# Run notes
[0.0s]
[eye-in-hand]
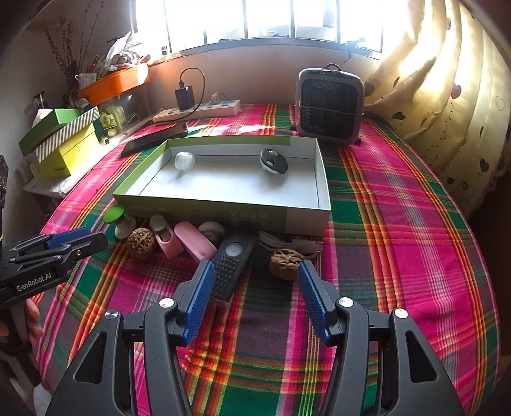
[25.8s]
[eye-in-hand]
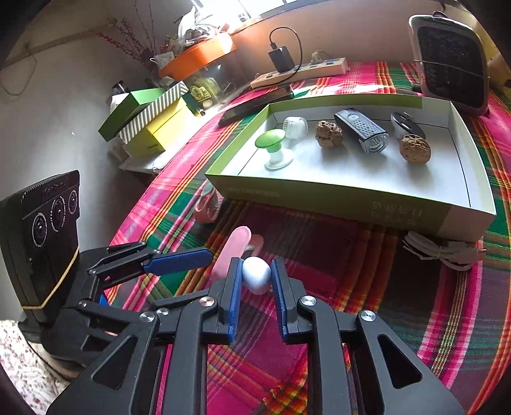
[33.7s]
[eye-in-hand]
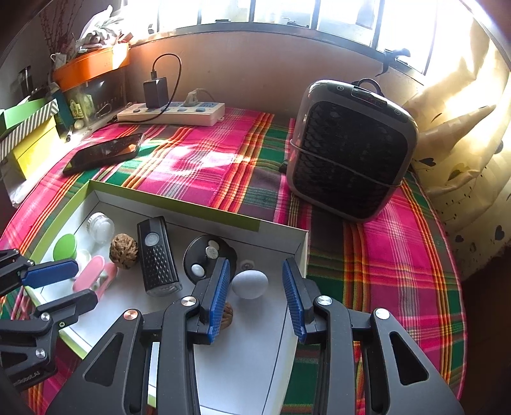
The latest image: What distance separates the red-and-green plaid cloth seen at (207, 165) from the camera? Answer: 246 mm
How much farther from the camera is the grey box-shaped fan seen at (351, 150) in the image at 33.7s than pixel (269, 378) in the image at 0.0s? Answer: 49 mm
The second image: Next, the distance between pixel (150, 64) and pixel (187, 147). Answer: 579 mm
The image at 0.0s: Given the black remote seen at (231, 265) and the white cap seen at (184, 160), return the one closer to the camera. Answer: The black remote
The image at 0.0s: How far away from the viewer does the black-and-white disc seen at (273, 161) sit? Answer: 248 mm
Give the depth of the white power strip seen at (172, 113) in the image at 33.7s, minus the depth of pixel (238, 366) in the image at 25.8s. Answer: 218 mm
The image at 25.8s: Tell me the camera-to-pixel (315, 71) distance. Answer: 338 mm
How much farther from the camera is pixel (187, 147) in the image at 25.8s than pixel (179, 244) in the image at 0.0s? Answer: 231 mm
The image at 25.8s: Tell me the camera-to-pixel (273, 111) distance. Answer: 251 mm
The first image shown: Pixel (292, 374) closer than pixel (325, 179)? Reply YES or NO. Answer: YES
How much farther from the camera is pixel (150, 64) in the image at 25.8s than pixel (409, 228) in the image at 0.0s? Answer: 379 mm
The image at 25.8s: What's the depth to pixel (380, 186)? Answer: 134 mm
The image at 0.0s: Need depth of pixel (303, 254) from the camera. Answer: 167 mm
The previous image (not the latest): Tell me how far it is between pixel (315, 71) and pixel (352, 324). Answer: 465 mm
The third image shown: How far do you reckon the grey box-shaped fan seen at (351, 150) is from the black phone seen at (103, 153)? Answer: 351 mm
